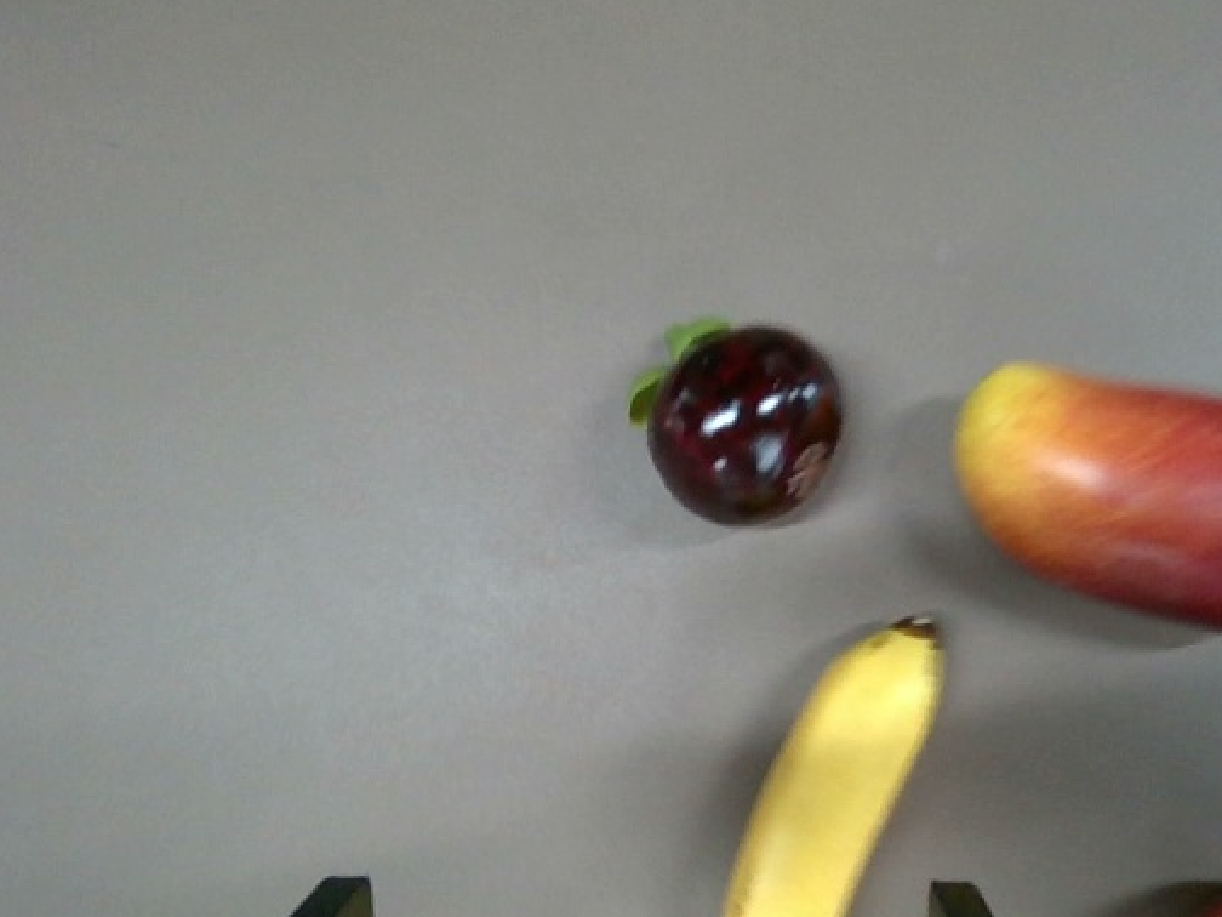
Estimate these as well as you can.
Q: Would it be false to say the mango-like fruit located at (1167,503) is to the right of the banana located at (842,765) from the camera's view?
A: no
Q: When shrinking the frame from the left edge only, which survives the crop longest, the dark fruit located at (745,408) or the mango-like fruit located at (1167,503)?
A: the mango-like fruit
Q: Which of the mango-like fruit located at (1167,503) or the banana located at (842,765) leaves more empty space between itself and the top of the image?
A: the banana
